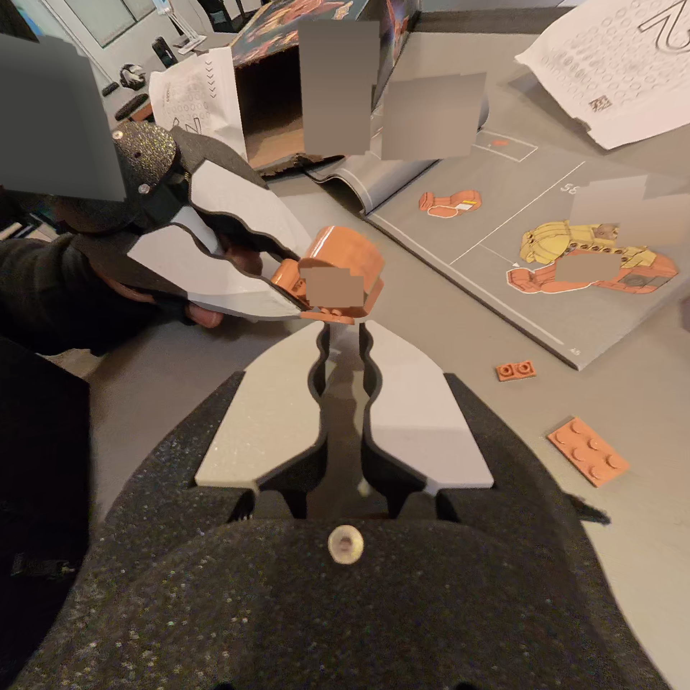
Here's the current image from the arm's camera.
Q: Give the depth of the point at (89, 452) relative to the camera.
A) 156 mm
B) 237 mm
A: B)
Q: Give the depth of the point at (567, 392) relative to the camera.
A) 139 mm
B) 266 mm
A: A)
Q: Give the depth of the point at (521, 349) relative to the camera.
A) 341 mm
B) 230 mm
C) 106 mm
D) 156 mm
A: D)
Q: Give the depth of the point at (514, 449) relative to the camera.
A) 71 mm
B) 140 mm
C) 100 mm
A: A)
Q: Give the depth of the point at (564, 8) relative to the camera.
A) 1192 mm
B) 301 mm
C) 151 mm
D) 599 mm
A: B)
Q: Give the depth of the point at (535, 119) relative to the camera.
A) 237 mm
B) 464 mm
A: A)
